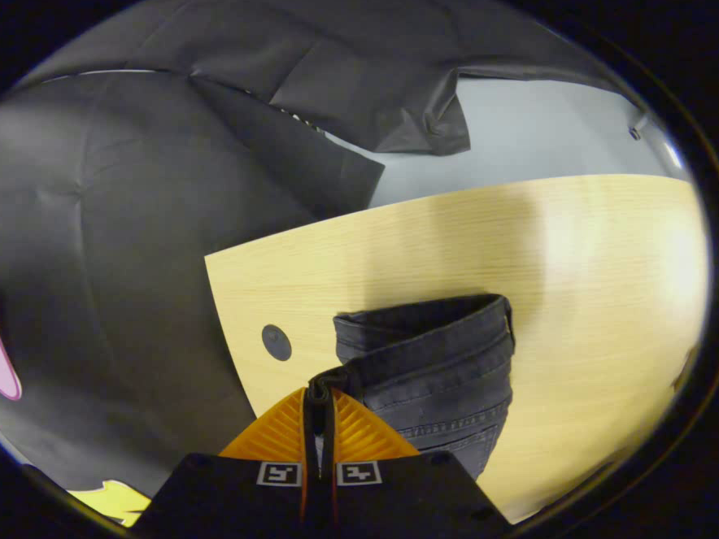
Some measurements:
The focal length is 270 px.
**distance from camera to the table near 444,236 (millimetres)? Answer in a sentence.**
It's roughly 184 millimetres from the lens.

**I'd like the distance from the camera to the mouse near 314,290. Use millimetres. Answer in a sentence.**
I can't see the mouse here.

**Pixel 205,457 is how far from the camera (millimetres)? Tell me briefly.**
About 52 millimetres.

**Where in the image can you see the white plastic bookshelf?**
I don't see the white plastic bookshelf anywhere in the frame.

